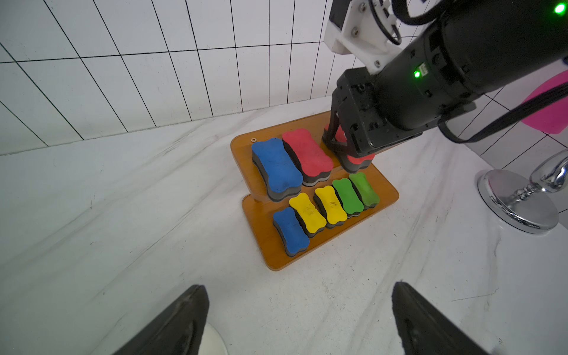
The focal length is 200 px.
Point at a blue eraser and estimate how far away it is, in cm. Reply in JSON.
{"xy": [282, 176], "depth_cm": 20.1}
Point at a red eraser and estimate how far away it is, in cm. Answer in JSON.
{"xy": [310, 159], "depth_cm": 21.9}
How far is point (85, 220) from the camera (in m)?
0.31
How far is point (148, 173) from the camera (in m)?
0.38
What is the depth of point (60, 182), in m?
0.34
